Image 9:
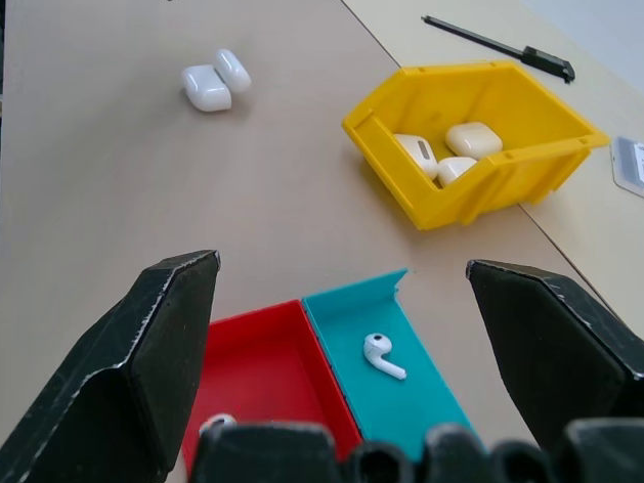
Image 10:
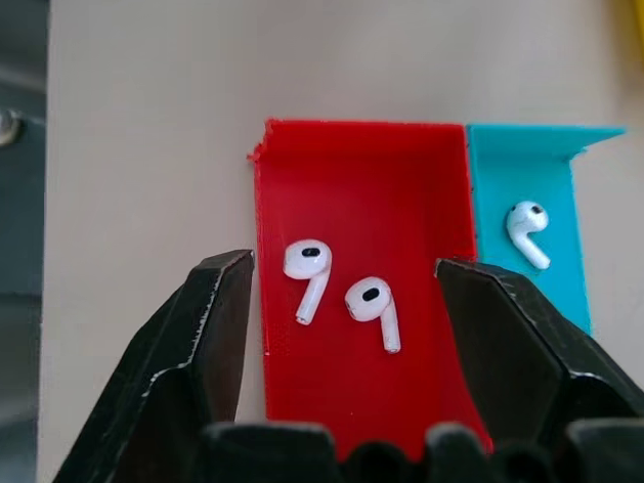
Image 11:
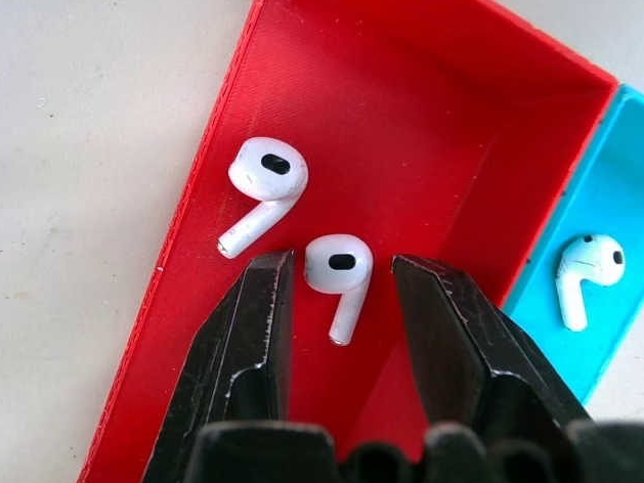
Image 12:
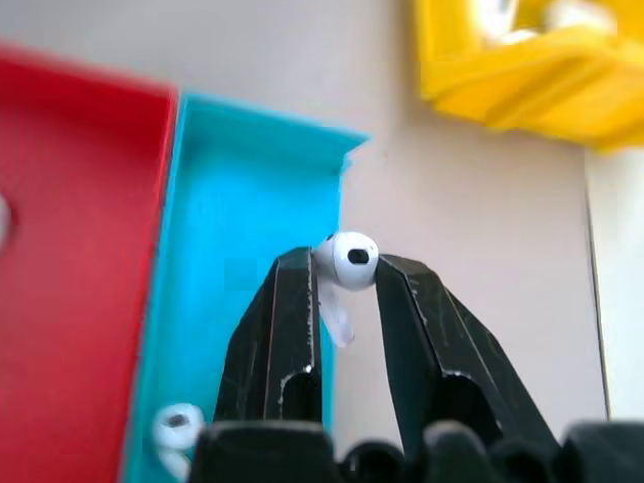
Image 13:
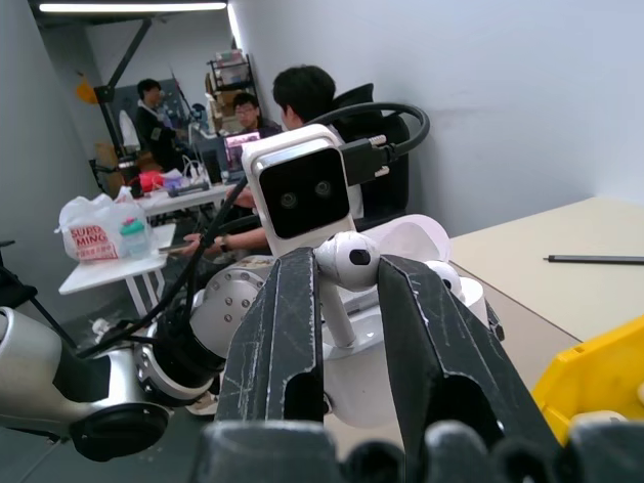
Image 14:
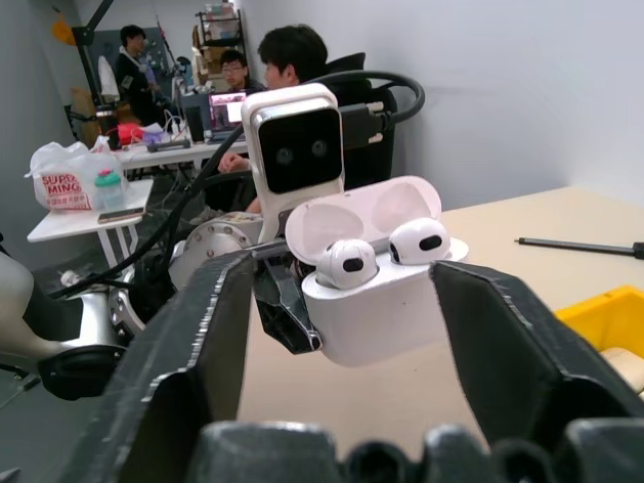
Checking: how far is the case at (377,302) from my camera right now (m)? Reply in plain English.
The range from the camera to the case at (377,302) is 0.137 metres.
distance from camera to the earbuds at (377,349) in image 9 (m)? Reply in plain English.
The earbuds at (377,349) in image 9 has a depth from the camera of 0.234 metres.
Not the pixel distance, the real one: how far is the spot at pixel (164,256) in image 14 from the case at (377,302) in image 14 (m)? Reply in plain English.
The real-world distance between the spot at pixel (164,256) in image 14 and the case at (377,302) in image 14 is approximately 0.206 metres.
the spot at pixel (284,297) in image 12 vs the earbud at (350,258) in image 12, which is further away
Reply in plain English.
Of the spot at pixel (284,297) in image 12 and the earbud at (350,258) in image 12, the camera is farther from the earbud at (350,258) in image 12.
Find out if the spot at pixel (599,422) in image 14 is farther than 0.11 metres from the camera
no
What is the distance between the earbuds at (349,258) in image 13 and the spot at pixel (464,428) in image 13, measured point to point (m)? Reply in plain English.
From the earbuds at (349,258) in image 13 to the spot at pixel (464,428) in image 13 it is 0.050 metres.
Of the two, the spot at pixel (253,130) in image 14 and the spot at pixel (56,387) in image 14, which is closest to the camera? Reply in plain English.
Comparing the spot at pixel (253,130) in image 14 with the spot at pixel (56,387) in image 14, the nearer to the camera is the spot at pixel (253,130) in image 14.
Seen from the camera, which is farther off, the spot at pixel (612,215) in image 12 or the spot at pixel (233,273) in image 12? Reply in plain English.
Given the spot at pixel (612,215) in image 12 and the spot at pixel (233,273) in image 12, the farther one from the lens is the spot at pixel (612,215) in image 12.
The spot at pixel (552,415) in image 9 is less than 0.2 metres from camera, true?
yes
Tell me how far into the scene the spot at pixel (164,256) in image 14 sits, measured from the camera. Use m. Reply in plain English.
The distance between the lens and the spot at pixel (164,256) in image 14 is 0.295 metres.
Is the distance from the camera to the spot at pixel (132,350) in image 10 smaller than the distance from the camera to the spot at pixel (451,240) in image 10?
yes
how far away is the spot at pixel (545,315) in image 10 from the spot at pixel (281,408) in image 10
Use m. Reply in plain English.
The Euclidean distance from the spot at pixel (281,408) in image 10 to the spot at pixel (545,315) in image 10 measures 0.115 metres.
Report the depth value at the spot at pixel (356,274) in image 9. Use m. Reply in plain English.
Looking through the camera, the spot at pixel (356,274) in image 9 is about 0.279 metres away.
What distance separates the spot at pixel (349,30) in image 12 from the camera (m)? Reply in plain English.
The depth of the spot at pixel (349,30) in image 12 is 0.215 metres.
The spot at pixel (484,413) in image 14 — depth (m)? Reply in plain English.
The spot at pixel (484,413) in image 14 is at a depth of 0.077 metres.
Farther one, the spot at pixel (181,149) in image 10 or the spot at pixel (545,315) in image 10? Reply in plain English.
Between the spot at pixel (545,315) in image 10 and the spot at pixel (181,149) in image 10, the one that lies farther from the camera is the spot at pixel (181,149) in image 10.
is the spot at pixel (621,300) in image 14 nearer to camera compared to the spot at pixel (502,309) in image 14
no
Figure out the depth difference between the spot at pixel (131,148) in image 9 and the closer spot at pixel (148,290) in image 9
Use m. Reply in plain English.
The depth offset of the spot at pixel (131,148) in image 9 relative to the spot at pixel (148,290) in image 9 is 0.235 metres.
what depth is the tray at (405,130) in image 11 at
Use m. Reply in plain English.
The camera sees the tray at (405,130) in image 11 at a depth of 0.107 metres.
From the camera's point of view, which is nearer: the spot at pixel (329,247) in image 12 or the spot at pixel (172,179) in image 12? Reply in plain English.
Depth-wise, of the spot at pixel (329,247) in image 12 and the spot at pixel (172,179) in image 12, the nearer is the spot at pixel (329,247) in image 12.
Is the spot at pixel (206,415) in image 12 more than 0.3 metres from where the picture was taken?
no
